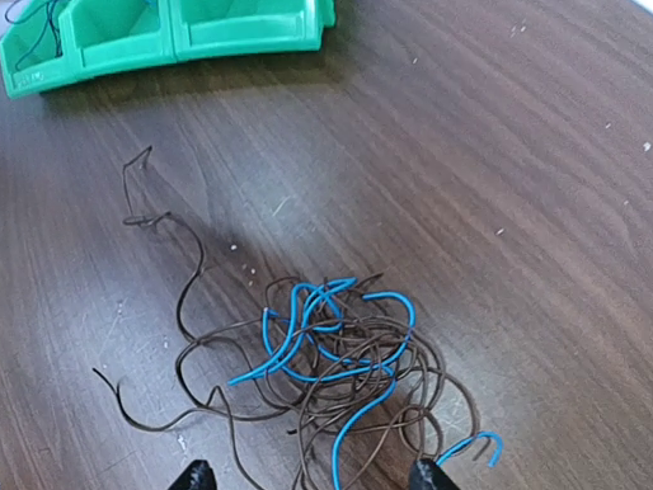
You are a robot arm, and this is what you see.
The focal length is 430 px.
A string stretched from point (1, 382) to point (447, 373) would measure 33cm.
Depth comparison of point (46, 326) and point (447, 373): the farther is point (46, 326).
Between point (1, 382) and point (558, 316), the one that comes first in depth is point (558, 316).
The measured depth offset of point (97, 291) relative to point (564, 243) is 5cm.
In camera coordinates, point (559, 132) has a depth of 26cm.
